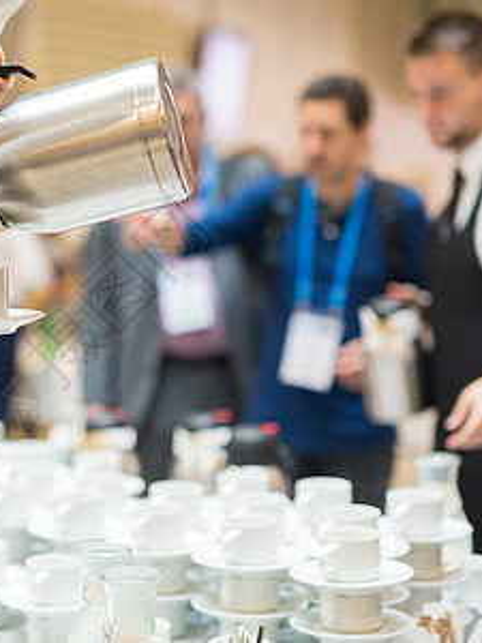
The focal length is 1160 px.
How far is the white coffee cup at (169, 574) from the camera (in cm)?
137.2
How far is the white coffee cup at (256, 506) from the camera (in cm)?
149.5
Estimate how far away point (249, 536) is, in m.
1.329
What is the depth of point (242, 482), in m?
1.690
